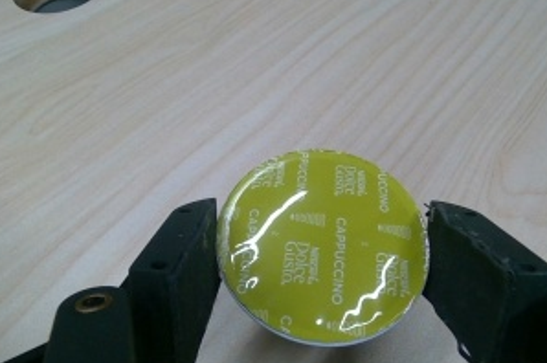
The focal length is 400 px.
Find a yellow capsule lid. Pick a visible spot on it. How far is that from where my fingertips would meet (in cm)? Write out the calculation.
Where the fingertips would meet: at (322, 237), depth ≈ 11.4 cm
Yellow capsule lid: at (323, 241), depth ≈ 8.4 cm
Ahead = object depth − fingertip depth = 8.4 − 11.4 = -3.0 cm
Right of the fingertips ≈ -0.2 cm
Down from the fingertips ≈ -0.1 cm
Distance = √(ahead² + right² + down²) = √((-3.0)² + (-0.2)² + (-0.1)²) = 3.0 cm
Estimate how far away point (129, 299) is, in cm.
6.8
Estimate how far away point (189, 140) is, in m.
0.17
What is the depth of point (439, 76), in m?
0.19
